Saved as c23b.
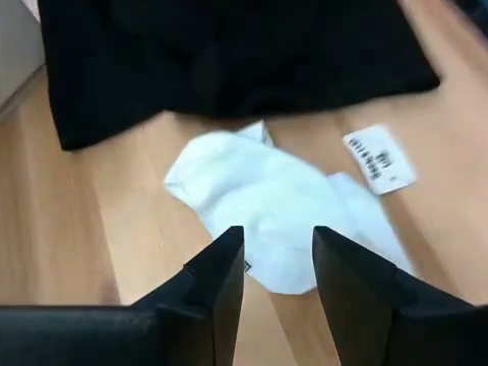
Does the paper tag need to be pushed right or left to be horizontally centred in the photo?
left
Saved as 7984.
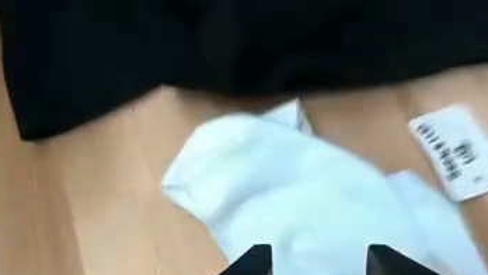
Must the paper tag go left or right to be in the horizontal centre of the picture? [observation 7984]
left
